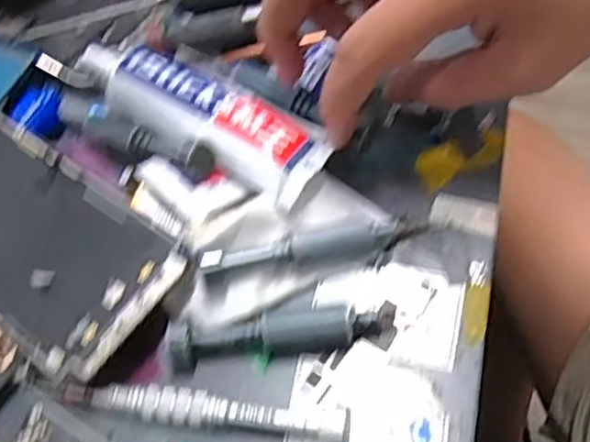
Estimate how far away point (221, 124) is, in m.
0.300
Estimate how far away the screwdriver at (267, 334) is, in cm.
26.3
